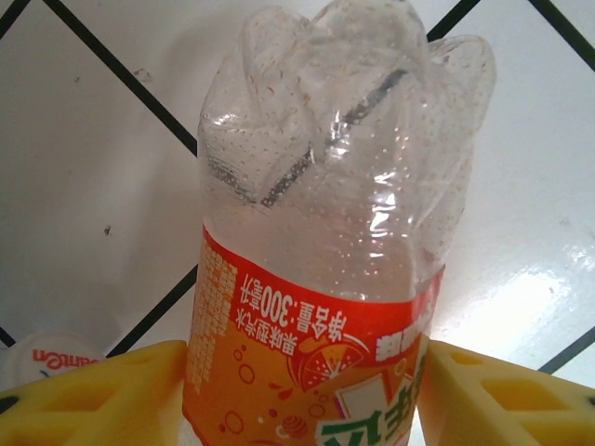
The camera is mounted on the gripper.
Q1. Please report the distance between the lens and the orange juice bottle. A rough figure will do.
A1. Estimated at 71 millimeters.

